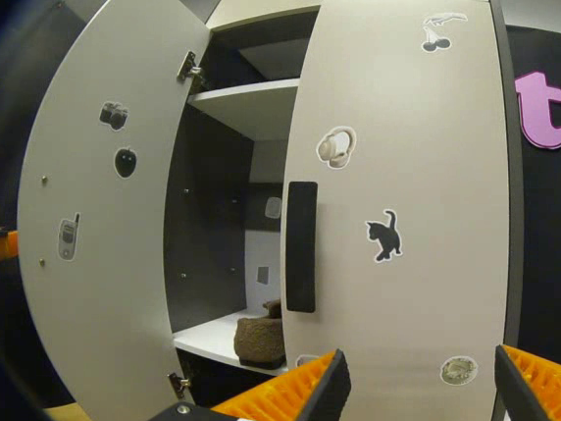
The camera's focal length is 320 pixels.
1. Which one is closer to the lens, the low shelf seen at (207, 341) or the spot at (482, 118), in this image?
The spot at (482, 118)
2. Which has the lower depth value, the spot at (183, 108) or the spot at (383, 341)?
The spot at (383, 341)
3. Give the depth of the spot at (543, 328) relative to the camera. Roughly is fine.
Roughly 538 millimeters
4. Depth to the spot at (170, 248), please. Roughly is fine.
Roughly 525 millimeters
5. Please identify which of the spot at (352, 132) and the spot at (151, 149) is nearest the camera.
The spot at (352, 132)
